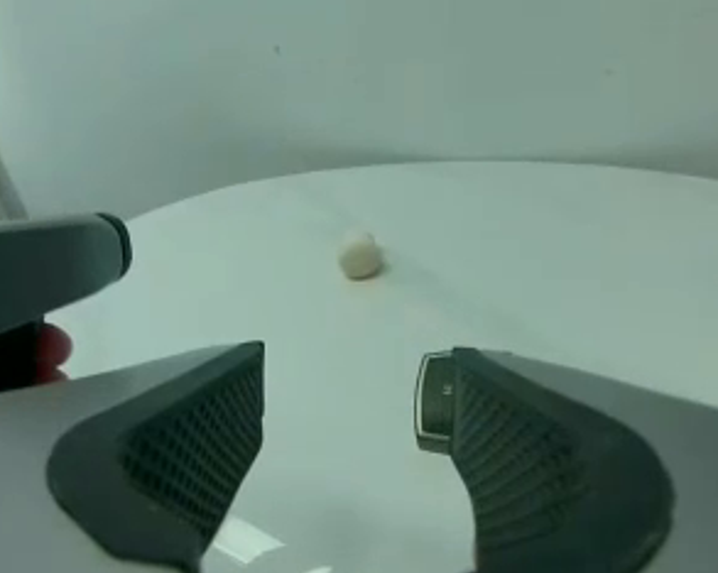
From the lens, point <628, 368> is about 9.4 in away.
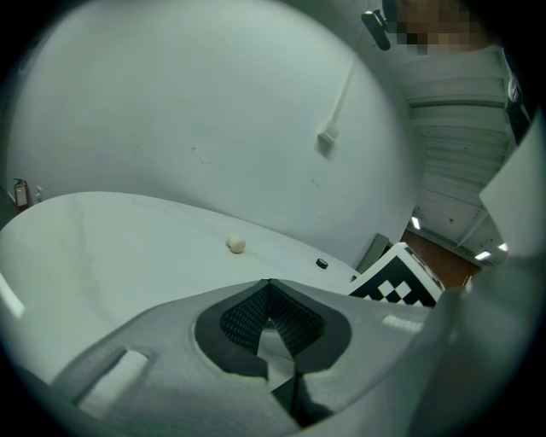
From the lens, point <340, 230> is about 33.9 in away.
